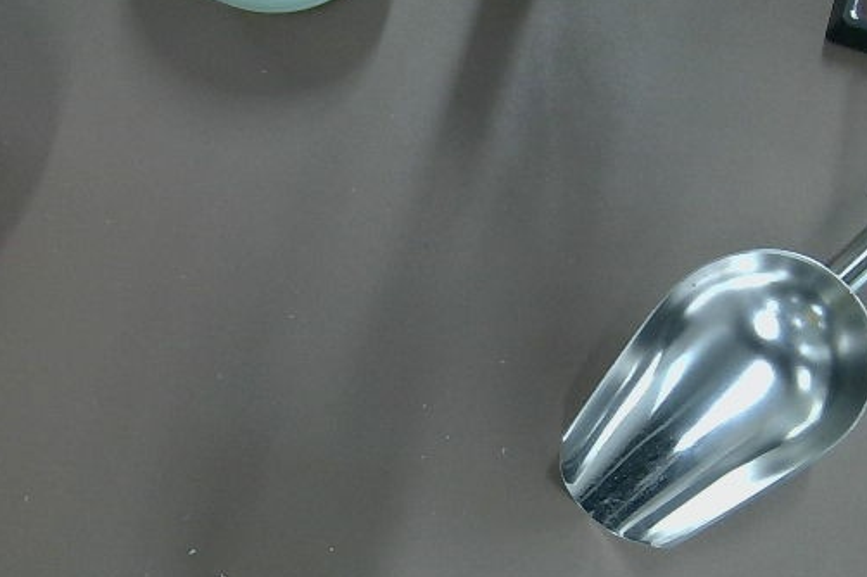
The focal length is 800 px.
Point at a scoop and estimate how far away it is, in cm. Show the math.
Location: (743, 377)
Edges: (742, 252), (850, 429)
Size in pixels = sqrt((850 - 742)^2 + (429 - 252)^2) = 207 px
Real size ≈ 9.1 cm
Distance = focal length * real size / size in pixels = 800 * 9.1 / 207 = 35.2 cm
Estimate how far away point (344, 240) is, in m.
0.389
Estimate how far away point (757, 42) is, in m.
0.405
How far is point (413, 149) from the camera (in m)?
0.396
